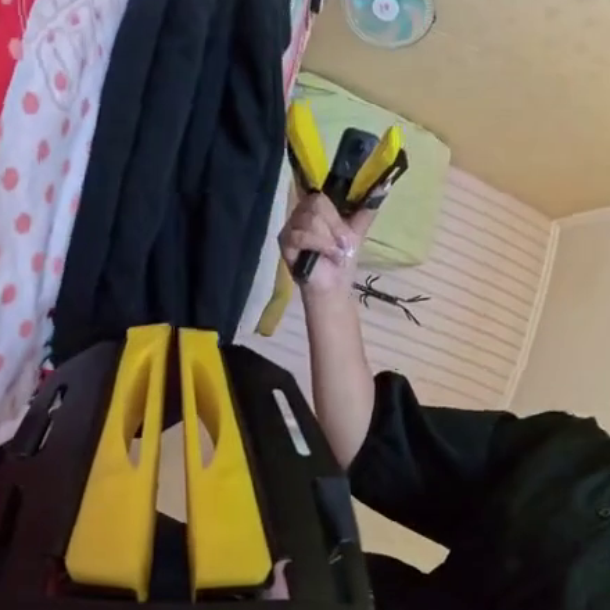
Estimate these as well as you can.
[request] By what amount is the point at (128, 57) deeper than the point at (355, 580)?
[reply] 7.7 cm
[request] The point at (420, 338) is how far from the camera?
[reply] 248.1 cm
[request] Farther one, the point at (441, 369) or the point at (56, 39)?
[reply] The point at (441, 369)
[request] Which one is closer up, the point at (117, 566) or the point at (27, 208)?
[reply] The point at (117, 566)
